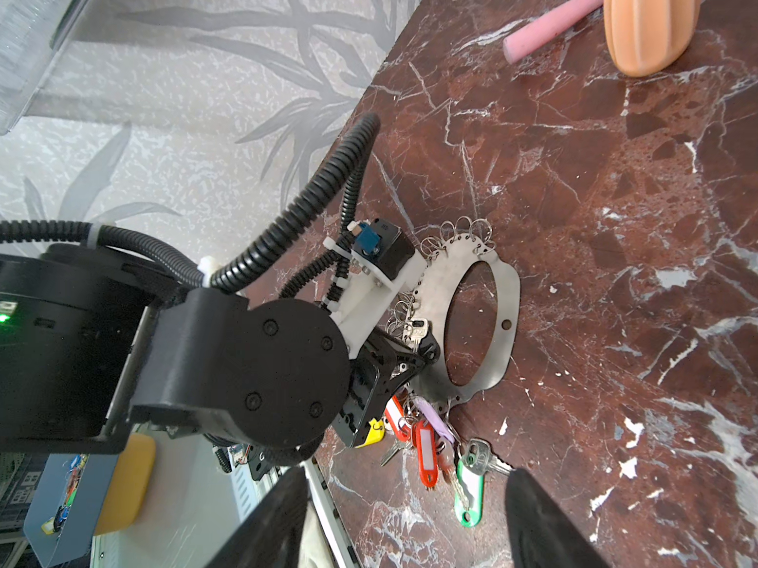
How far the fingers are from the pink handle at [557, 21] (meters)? Around 0.432 meters.
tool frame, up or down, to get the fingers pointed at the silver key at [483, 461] Down.
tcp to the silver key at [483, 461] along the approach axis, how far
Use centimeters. Around 11.7 centimeters.
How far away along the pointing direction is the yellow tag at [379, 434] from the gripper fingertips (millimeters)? Around 172 millimeters.
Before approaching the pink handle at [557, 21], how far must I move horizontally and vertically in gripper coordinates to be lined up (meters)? 0.167 meters to the right, 0.171 meters up.
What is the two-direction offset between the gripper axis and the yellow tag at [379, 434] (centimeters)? 1.9 centimeters to the left, 17.7 centimeters down.
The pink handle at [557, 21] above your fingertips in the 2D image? Yes.
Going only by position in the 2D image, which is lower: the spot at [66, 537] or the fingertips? The spot at [66, 537].
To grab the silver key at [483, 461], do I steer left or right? Right.
